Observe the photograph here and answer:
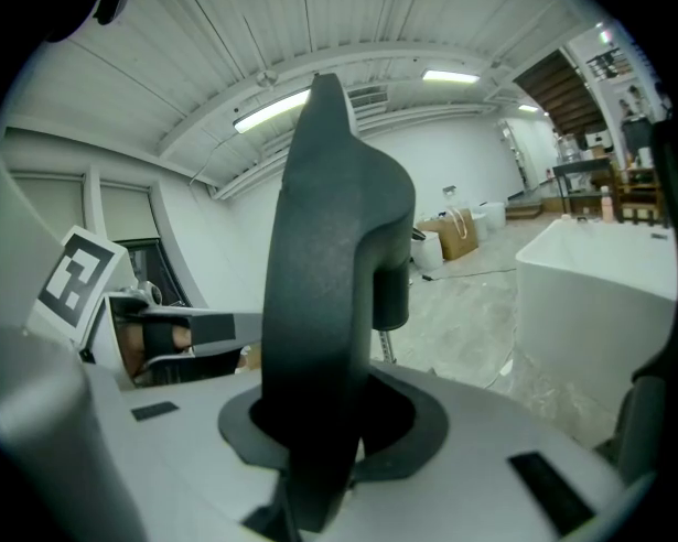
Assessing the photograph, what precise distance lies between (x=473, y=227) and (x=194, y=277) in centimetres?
372.8

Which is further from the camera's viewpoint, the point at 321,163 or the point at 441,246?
the point at 441,246

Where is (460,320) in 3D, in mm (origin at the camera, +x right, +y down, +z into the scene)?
(993, 397, 1157)

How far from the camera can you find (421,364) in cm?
97.7

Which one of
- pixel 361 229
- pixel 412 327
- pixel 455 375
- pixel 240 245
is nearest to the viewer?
pixel 361 229

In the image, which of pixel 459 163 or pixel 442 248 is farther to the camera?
pixel 459 163

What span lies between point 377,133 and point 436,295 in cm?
290.8

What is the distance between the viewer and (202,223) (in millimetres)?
1846

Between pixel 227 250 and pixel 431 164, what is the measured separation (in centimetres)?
387.8

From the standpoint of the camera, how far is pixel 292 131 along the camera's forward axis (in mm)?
2067

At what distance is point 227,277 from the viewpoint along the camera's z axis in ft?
6.52

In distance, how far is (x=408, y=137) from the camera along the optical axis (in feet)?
8.38

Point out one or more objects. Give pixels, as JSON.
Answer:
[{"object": "black nozzle", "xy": [330, 266]}]

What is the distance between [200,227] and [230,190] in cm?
93.4

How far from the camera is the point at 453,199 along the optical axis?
2776mm

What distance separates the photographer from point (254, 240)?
277.2cm

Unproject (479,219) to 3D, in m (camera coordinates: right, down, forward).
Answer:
(2.282, -0.846, 2.194)

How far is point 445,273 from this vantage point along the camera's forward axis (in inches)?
77.37
